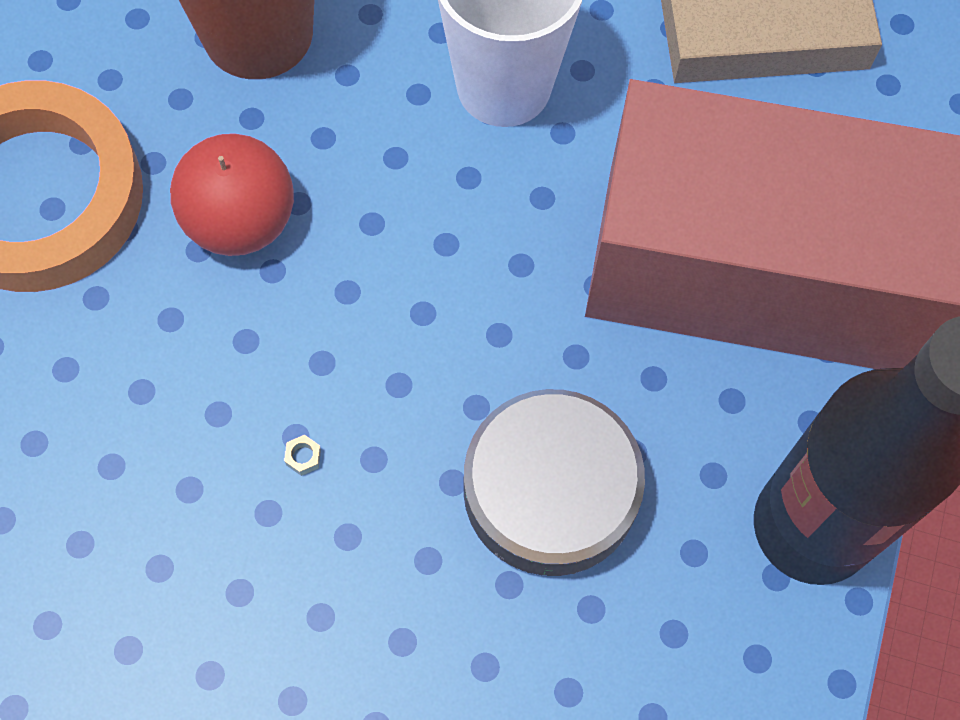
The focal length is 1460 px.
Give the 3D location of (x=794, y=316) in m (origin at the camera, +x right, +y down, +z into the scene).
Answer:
(0.150, -0.021, 0.695)

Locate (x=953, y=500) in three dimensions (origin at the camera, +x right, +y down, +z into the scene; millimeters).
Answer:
(504, 149, 1550)

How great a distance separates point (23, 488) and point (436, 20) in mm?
333

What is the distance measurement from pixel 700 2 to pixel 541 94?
10.4 centimetres

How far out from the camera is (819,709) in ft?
2.22

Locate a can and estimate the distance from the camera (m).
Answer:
(553,482), 0.677 m

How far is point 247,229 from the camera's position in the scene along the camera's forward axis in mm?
713

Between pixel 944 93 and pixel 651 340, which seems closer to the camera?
pixel 651 340

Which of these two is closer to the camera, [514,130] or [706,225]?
[706,225]

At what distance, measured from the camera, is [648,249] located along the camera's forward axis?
25.89 inches

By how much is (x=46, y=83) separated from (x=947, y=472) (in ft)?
1.61

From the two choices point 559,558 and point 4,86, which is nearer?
point 559,558

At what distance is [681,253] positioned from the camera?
0.66 m

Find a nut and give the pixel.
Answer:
(296, 446)

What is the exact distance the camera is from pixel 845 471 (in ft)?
1.86

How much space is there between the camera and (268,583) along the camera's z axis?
69.3 cm

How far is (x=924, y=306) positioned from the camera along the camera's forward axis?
2.160 feet

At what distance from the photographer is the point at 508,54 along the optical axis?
698mm

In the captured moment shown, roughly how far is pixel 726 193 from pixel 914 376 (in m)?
0.18
